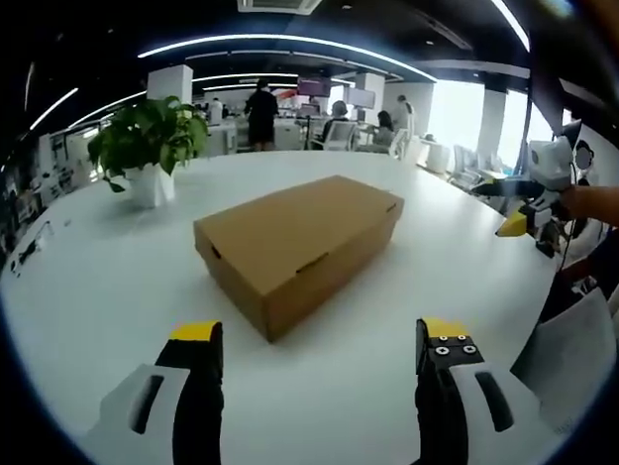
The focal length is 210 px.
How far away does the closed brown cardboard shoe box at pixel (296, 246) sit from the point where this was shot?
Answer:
Roughly 21.0 cm from the viewpoint.
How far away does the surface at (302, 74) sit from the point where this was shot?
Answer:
Roughly 524.6 cm from the viewpoint.
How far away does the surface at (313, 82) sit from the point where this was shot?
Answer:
Roughly 273.9 cm from the viewpoint.
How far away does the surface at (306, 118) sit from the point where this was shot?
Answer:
Roughly 303.0 cm from the viewpoint.
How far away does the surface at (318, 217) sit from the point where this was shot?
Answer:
Roughly 26.2 cm from the viewpoint.
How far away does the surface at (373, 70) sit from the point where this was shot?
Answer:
Roughly 459.6 cm from the viewpoint.
